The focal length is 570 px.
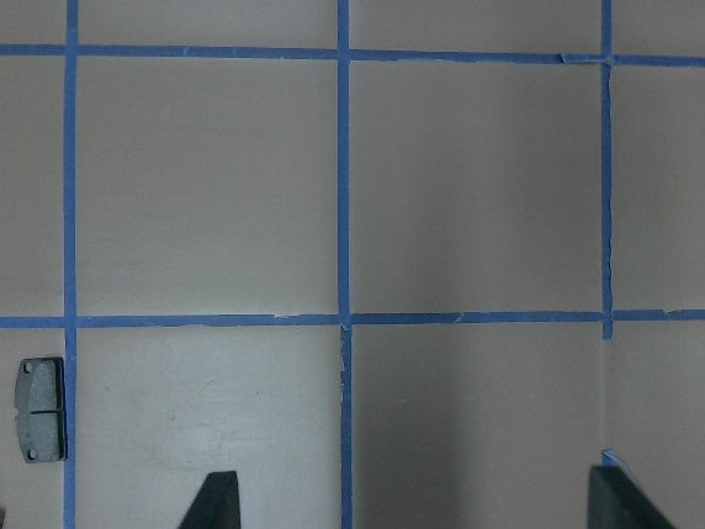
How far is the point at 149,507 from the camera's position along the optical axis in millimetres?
498

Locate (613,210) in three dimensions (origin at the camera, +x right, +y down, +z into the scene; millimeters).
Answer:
(241, -50, 524)

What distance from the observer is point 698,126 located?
53.1 centimetres

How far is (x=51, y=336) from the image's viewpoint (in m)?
0.500

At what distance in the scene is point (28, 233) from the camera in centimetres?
50.3

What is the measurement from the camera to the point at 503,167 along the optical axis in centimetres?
52.2

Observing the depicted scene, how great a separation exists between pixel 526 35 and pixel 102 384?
0.492 m

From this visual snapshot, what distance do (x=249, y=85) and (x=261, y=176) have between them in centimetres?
8.2

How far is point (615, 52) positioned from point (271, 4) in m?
0.319

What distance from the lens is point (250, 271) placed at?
509 mm

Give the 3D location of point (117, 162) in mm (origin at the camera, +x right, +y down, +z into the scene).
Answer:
(-206, -90, 508)

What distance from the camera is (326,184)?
0.515m

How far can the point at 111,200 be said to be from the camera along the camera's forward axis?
507mm

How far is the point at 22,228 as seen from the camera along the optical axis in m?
0.503

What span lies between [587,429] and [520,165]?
24.9 centimetres

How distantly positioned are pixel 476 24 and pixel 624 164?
188 mm

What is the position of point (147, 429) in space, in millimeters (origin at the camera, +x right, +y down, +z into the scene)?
(-179, 144, 500)

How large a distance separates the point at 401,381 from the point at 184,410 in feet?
0.632
